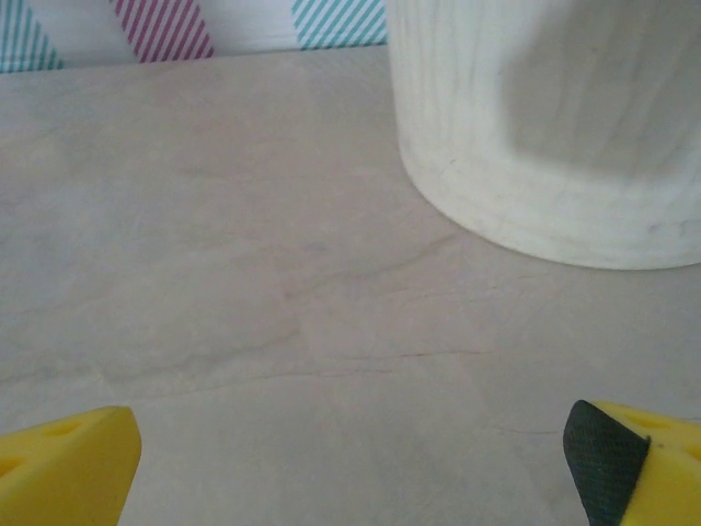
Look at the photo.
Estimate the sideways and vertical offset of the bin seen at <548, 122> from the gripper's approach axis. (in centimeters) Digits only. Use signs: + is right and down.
7.2, -5.0
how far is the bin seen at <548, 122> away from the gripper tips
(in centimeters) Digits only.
12.9
